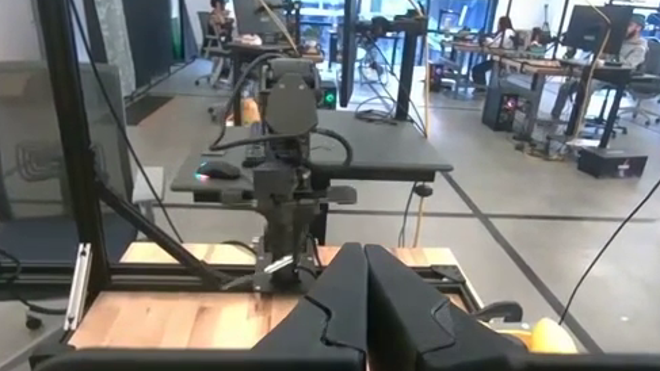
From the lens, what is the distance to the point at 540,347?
1.378 ft

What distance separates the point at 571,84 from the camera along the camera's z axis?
4637mm

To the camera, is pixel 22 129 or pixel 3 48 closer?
pixel 22 129

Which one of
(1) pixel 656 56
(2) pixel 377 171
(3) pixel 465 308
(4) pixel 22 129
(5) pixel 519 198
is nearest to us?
(3) pixel 465 308

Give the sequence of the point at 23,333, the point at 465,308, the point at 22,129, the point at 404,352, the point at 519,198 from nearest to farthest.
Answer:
1. the point at 404,352
2. the point at 465,308
3. the point at 22,129
4. the point at 23,333
5. the point at 519,198

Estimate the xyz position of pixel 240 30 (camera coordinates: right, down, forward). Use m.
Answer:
(-0.816, -1.415, 4.000)

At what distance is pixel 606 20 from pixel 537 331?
4.663 metres

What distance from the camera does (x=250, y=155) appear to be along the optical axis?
1.369 metres

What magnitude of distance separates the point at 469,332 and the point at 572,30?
5.259m

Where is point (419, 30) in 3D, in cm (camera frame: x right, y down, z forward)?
(29.2, -50.6, 143.4)

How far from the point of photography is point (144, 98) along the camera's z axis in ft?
18.333

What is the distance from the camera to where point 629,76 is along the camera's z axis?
4.209 meters

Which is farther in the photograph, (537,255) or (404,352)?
(537,255)

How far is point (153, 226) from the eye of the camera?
32.31 inches

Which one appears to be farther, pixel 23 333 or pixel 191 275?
pixel 23 333

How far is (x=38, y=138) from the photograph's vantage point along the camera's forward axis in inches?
63.49

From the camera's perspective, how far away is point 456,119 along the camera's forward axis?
5773 millimetres

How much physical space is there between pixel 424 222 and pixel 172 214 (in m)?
1.764

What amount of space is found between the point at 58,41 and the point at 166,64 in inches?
242.56

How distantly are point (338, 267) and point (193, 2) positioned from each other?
6.496m

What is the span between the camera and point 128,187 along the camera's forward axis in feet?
5.451

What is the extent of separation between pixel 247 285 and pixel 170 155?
3.191 m

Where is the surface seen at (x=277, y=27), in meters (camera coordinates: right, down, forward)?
(-0.478, -1.428, 3.972)
